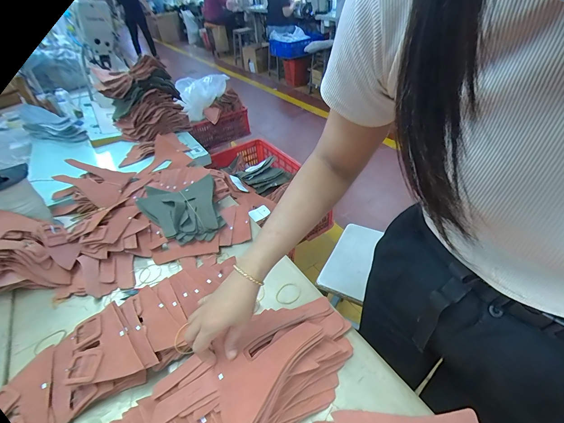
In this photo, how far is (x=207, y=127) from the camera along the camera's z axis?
1702 mm

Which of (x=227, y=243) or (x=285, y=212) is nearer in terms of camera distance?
(x=285, y=212)

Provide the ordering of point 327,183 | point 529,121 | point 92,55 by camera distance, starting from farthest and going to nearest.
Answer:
point 92,55 → point 327,183 → point 529,121

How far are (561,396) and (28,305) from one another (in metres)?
0.858

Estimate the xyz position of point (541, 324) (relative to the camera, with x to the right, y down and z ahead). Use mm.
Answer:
(261, 113, 289)

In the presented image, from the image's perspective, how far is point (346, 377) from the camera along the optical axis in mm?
444

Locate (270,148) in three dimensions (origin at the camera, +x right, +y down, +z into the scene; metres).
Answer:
(-0.057, -0.313, 1.432)

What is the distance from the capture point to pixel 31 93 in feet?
4.413

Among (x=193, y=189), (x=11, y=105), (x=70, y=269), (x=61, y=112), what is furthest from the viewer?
(x=11, y=105)

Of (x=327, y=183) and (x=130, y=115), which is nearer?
(x=327, y=183)

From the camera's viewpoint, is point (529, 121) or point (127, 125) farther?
point (127, 125)

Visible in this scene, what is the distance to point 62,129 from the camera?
104.9cm

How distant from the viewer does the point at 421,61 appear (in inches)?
5.74

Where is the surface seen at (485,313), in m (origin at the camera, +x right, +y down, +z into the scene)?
(0.229, 0.115, 0.323)

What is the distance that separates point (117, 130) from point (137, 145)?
10.5 centimetres

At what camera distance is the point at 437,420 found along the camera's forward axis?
392 mm

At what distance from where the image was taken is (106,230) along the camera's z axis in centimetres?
64.8

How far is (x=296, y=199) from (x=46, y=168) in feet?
3.676

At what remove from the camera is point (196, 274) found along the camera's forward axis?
22.33 inches

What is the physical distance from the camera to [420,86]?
0.151 metres

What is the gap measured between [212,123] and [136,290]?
130.5 centimetres

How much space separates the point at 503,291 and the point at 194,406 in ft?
1.305

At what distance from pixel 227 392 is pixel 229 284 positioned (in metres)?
0.133
